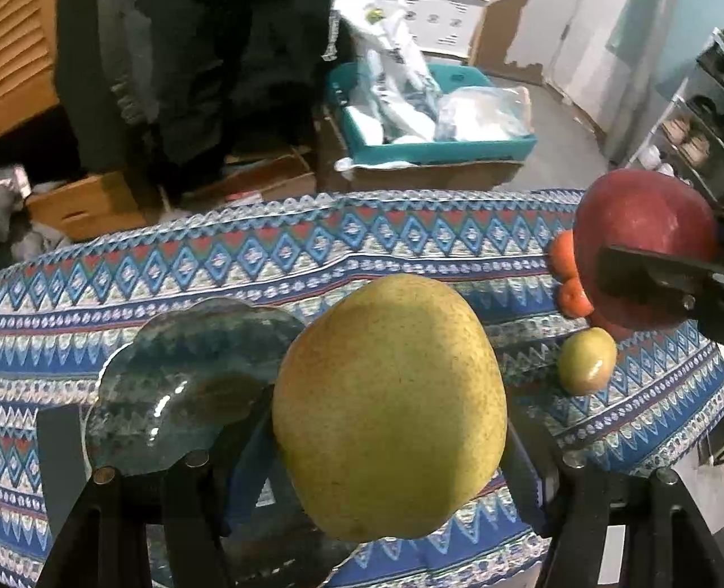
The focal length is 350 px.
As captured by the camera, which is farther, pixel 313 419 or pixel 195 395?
pixel 195 395

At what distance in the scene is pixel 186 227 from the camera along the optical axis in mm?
334

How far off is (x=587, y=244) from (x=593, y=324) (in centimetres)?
31.4

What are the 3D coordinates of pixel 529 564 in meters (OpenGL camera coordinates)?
(0.136, -0.228, -0.199)

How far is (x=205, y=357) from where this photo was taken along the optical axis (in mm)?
286

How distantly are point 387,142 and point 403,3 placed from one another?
28.1 cm

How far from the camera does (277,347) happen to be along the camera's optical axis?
282mm

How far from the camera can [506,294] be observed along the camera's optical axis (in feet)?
1.166

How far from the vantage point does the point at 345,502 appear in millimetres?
71

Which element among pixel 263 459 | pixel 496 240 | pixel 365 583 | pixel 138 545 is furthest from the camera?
pixel 496 240

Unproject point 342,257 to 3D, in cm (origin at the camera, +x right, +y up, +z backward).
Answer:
(-1.8, 3.5, -32.4)

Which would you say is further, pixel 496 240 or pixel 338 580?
pixel 496 240

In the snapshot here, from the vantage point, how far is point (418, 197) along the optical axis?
37.7cm

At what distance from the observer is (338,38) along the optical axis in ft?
1.542

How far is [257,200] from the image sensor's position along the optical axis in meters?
0.658

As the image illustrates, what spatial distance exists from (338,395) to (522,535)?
265mm

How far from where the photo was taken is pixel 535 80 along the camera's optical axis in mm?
1489

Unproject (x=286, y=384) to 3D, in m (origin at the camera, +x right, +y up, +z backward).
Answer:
(-0.021, -0.024, -0.089)

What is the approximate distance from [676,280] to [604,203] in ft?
0.138

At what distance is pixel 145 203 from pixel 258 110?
38.2cm

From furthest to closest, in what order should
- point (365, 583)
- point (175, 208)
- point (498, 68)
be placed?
point (498, 68) → point (175, 208) → point (365, 583)

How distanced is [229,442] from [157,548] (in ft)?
0.726

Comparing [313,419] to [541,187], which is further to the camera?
[541,187]
